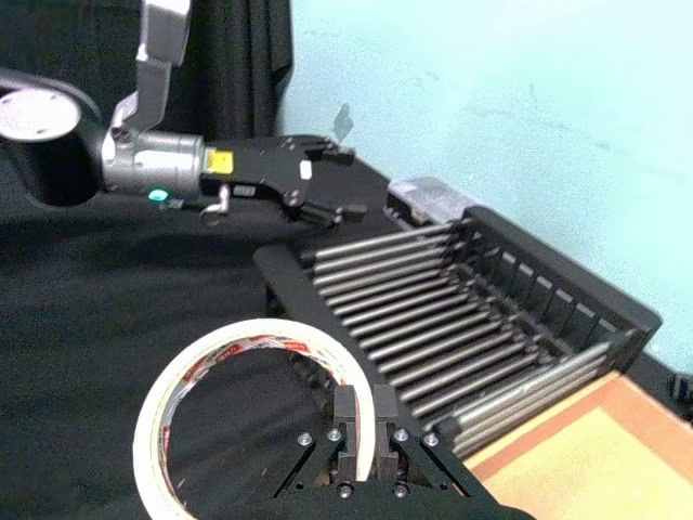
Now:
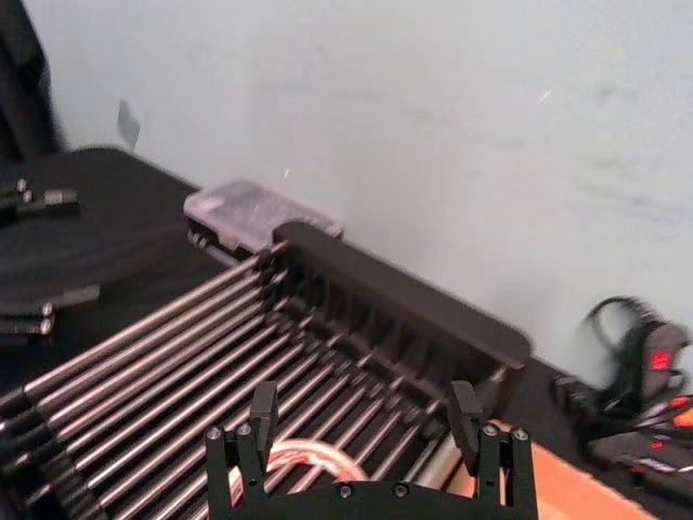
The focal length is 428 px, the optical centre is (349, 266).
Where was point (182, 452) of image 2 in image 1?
[380, 331]
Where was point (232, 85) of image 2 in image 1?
[446, 104]
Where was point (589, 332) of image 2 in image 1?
out of view
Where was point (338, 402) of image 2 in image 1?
[488, 338]
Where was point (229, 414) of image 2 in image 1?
[411, 321]
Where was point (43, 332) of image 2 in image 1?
[336, 222]
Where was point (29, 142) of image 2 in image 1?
[259, 125]
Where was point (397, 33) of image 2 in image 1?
[601, 83]
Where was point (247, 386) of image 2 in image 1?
[425, 307]
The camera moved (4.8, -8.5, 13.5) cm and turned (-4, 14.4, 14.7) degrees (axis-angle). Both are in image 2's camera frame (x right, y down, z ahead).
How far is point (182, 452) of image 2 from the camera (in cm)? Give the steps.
In image 1: (380, 331)
Lens distortion: small
Corrected for the turn = (380, 331) rotated by (4, -14.4, -14.7) degrees = (285, 305)
Shift in y = 305 − 452 = -147 px
Pixels from centre = 305 − 266 = 39 px
Depth = (focal length × move down − pixels from centre × move ahead) / shift = (428 × (-8.5) − 39 × 13.5) / (-147) = (-3638 − 526.5) / (-147) = -4164.5 / (-147) = 28.3 cm
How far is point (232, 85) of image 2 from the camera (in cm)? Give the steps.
In image 1: (446, 104)
Lens distortion: small
Corrected for the turn = (446, 104) rotated by (4, -14.4, -14.7) degrees = (291, 65)
Shift in x = 291 − 232 = 59 px
Pixels from centre = 291 − 349 = -58 px
Depth = (focal length × move right − pixels from centre × move ahead) / shift = (428 × 4.8 − (-58) × 13.5) / 59 = (2054.4 − (-783)) / 59 = 2837.4 / 59 = 48.1 cm
